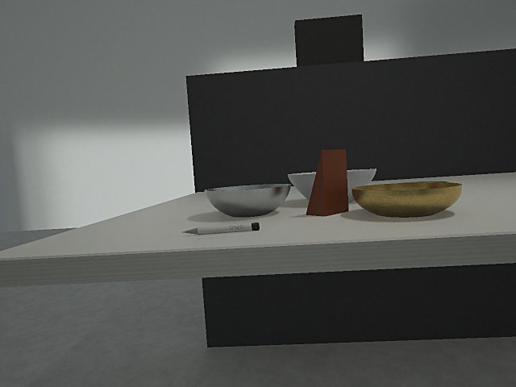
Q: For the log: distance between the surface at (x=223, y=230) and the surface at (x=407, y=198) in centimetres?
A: 21.9
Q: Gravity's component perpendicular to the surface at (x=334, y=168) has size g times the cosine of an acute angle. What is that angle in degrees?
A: 90
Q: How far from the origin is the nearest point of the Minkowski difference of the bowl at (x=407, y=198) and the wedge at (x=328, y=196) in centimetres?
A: 1.4
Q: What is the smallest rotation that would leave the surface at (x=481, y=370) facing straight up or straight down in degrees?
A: 0
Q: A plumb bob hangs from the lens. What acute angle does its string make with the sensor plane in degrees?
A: 4
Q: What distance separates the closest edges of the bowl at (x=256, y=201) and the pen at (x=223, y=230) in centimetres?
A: 8.3
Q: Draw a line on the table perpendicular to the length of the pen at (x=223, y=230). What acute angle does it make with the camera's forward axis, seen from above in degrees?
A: 4
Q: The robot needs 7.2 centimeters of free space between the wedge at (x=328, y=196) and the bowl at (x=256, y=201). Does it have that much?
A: No.
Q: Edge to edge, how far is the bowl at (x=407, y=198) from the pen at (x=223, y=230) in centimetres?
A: 14.1
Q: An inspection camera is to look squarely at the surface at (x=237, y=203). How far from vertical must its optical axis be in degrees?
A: 56
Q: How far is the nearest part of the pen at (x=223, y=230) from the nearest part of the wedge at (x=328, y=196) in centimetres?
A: 11.7
